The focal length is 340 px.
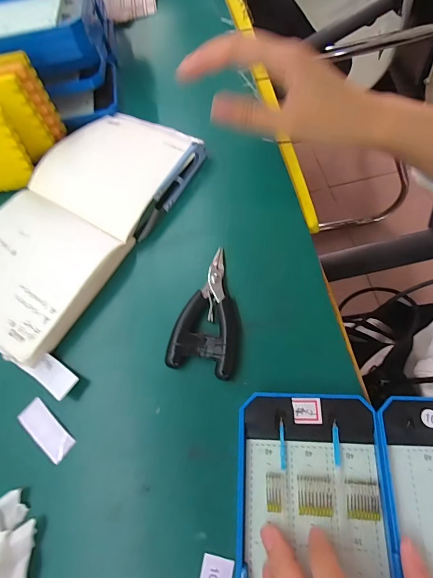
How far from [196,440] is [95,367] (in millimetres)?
97

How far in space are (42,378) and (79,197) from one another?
15.9cm

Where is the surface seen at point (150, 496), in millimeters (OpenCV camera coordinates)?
(-42, 130, 242)

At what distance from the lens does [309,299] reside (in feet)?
0.874

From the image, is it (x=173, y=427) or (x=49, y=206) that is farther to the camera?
(x=49, y=206)

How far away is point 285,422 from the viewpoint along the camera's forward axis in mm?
234

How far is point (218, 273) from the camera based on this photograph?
0.274 m

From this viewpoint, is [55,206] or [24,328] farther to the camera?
[55,206]

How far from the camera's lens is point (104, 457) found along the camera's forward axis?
25.5 cm

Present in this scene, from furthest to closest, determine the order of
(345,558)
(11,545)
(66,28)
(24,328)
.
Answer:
(66,28)
(24,328)
(11,545)
(345,558)

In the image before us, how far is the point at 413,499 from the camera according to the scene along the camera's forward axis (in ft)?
0.695

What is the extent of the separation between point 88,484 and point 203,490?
0.079 metres

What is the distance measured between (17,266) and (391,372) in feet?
1.280

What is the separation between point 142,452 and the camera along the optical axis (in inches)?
9.90

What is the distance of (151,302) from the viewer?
282mm

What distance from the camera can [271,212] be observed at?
0.294 m

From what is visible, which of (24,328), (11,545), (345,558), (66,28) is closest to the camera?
(345,558)

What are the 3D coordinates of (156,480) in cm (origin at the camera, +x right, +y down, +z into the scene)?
(-3.8, 12.2, 24.4)

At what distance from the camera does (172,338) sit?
0.858ft

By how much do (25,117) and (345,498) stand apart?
1.307 ft

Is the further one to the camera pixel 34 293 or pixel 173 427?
pixel 34 293

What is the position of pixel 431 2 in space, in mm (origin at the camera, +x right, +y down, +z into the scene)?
(528, -706, 734)

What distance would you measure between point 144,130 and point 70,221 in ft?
0.392
